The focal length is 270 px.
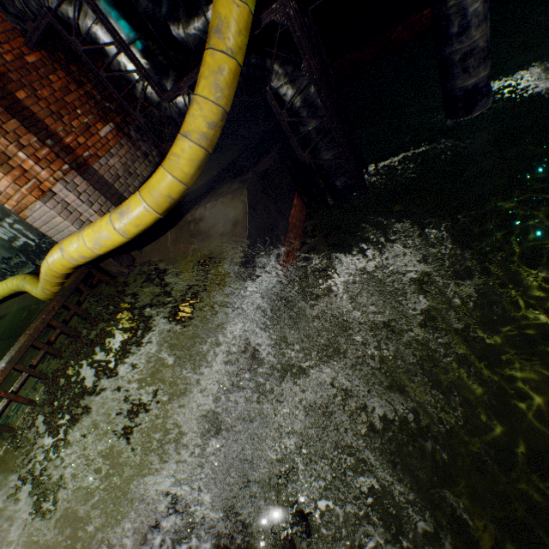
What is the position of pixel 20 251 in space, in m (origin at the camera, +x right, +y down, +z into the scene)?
(-5.67, -0.51, 6.12)

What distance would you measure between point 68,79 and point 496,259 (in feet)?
30.8

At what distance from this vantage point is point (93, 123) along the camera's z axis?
4309mm

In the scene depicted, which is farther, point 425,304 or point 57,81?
point 425,304

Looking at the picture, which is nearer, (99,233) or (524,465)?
(99,233)

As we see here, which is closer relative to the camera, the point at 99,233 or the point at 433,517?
the point at 99,233

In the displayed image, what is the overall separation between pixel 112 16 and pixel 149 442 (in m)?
5.03

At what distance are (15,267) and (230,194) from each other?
22.2 ft

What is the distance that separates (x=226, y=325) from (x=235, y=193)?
5.33 feet

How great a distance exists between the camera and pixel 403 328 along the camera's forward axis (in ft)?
21.1

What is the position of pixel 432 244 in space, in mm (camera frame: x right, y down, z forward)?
(1856, -347, 3219)

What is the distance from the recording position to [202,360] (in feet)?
9.55

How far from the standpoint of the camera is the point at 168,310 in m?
3.53

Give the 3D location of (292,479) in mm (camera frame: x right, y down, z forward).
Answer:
(223, 2598, 3486)

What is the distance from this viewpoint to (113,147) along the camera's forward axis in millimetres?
4523

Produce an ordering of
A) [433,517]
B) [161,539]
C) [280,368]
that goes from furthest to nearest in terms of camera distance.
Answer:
[433,517], [280,368], [161,539]

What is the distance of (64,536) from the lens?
6.41ft

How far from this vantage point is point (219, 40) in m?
2.90

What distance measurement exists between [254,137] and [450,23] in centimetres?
335

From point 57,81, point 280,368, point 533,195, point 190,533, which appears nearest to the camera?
point 190,533

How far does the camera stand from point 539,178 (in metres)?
7.46

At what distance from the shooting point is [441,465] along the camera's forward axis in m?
4.77

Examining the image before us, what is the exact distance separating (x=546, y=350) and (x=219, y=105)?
22.6 ft
